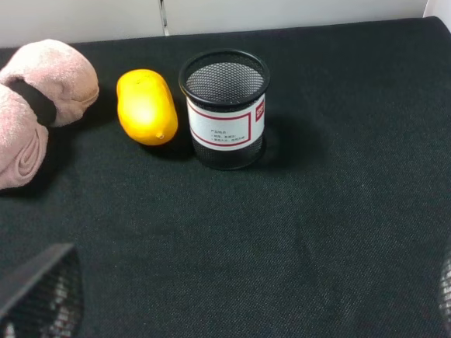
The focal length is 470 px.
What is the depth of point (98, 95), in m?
0.578
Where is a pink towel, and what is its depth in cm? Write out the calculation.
Position in the image: (23, 137)
Edge pixels: (24, 100), (24, 184)
Size in pixels = 184 - 100 = 84 px
Physical size ≈ 8.4 cm
Distance = focal length × physical size / size in pixels = 470 × 8.4 / 84 = 47.0 cm
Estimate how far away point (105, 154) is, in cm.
51.3
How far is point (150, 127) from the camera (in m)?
0.486
